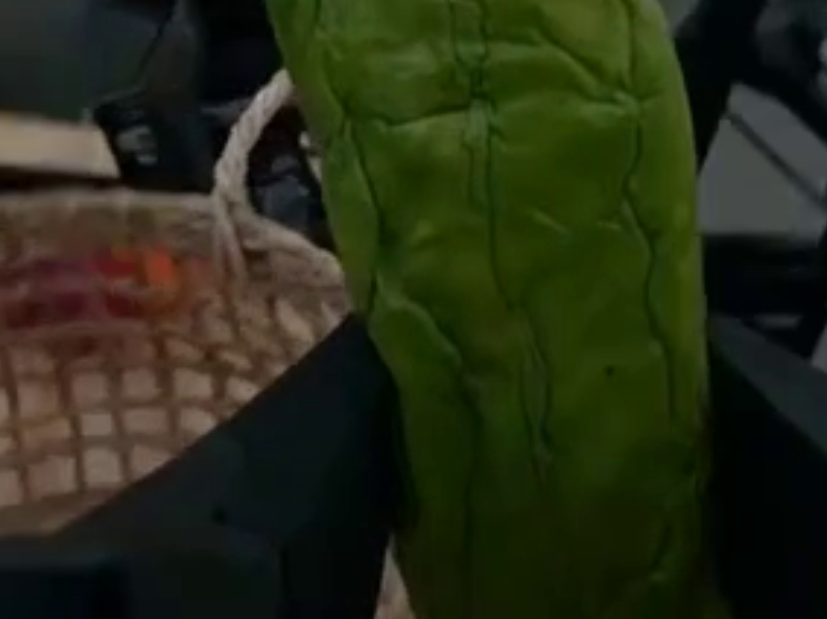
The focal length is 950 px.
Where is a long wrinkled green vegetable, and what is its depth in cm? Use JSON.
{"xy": [471, 27], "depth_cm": 8.4}
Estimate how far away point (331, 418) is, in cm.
7.7
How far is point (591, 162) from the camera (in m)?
0.084
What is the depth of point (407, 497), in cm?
9.3
